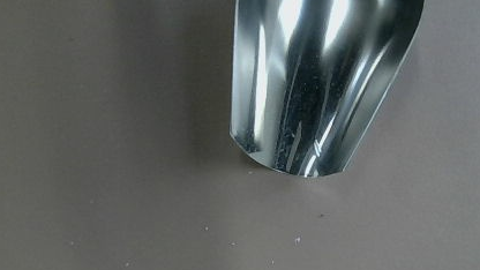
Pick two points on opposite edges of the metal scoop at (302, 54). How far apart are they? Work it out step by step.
Real size ≈ 9.2 cm
Edge pixels: (232, 52), (404, 57)
Size in pixels = √((404 - 232)² + (57 - 52)²) = 172 px
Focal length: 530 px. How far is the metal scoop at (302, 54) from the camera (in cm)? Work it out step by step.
Depth = focal length × real size / size in pixels = 530 × 9.2 / 172 = 28.3 cm
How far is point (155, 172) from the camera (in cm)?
32.5
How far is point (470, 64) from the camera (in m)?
0.317
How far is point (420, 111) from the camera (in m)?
0.321
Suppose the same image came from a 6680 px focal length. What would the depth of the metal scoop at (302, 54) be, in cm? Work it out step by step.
Depth = focal length × real size / size in pixels = 6680 × 9.2 / 172 = 357.3 cm
